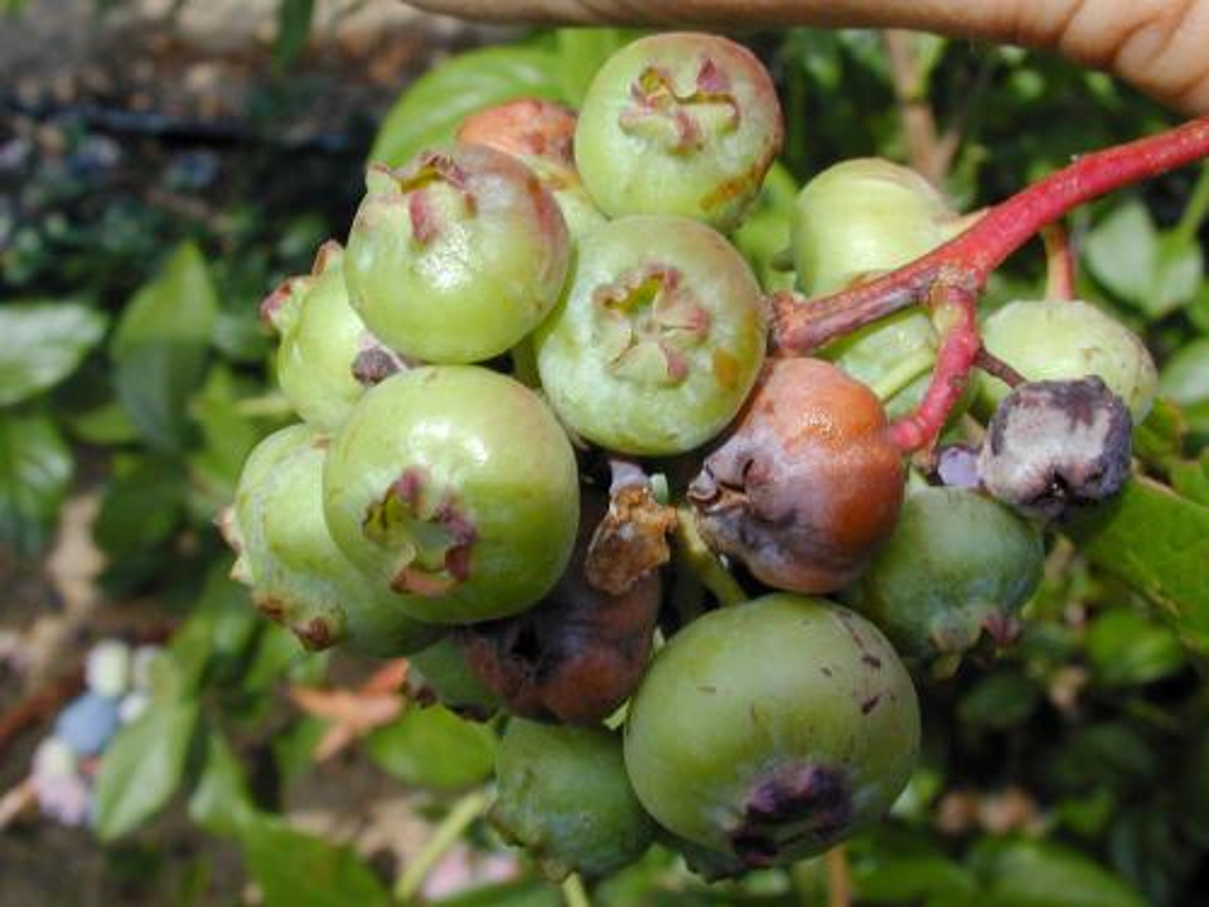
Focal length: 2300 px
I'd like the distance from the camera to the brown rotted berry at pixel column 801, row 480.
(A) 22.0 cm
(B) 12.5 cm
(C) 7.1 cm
(B) 12.5 cm
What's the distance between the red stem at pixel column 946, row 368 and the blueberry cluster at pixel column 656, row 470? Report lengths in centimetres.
1.8 cm
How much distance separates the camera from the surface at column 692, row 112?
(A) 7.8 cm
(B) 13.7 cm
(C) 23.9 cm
(B) 13.7 cm
